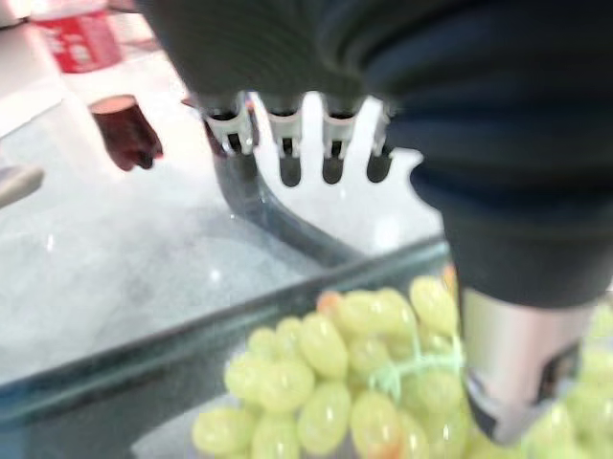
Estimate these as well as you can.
- Calculate the distance from the spot at [482, 407] to the spot at [297, 42].
[A] 3.6 cm
[B] 2.2 cm
[C] 9.1 cm
[D] 5.7 cm
- [C]
- Measured from the camera, is the spot at [598, 118] farther than the spot at [482, 407]?
[A] No
[B] Yes
- [A]
- What depth does the camera see the spot at [297, 42] at?
[A] 6.4 cm
[B] 27.0 cm
[C] 13.2 cm
[D] 3.1 cm
- [A]
- How far is it from the spot at [226, 440] over to the spot at [373, 18]?
[A] 9.8 cm
[B] 6.8 cm
[C] 14.0 cm
[D] 20.1 cm
- [C]
